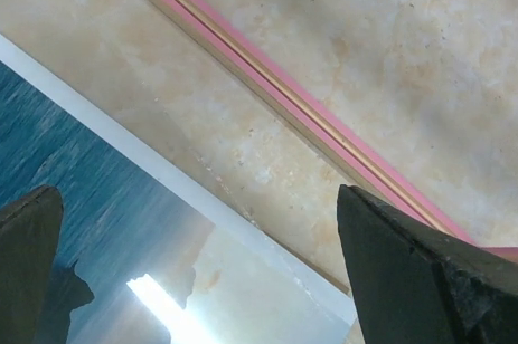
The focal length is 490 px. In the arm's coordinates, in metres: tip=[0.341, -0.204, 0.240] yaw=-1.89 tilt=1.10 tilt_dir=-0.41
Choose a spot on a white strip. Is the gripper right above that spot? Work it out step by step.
White strip: at (2, 49)
Going straight down, the gripper lands at: (144, 218)
Error right in the image: about -0.109 m
Error up in the image: about 0.123 m
Image right, in the arm's axes = (cos(yaw), sin(yaw)) = (cos(-1.89), sin(-1.89)) = (-0.314, -0.949)
Image up, in the arm's axes = (-sin(yaw), cos(yaw)) = (0.949, -0.314)
Move = error right * image right + error up * image up = -0.109 * (-0.314, -0.949) + 0.123 * (0.949, -0.314) = (0.151, 0.065) m
Target = tip + move = (0.341, -0.204) + (0.151, 0.065) = (0.492, -0.139) m
Distance to move = sqrt(0.151^2 + 0.065^2) = 0.164 m
Lined up (within 0.02 m)? 0.164 >= 0.02, so no
